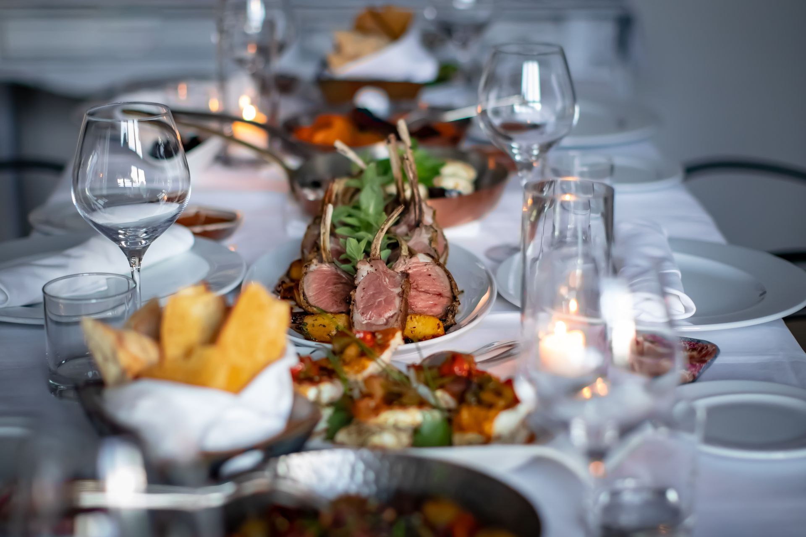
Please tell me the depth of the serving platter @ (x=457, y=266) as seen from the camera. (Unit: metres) 1.37 meters
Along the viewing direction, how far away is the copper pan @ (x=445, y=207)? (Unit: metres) 1.51 meters
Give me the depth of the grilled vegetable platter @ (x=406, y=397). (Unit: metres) 1.02 meters
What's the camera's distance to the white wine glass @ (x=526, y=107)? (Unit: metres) 1.47 meters
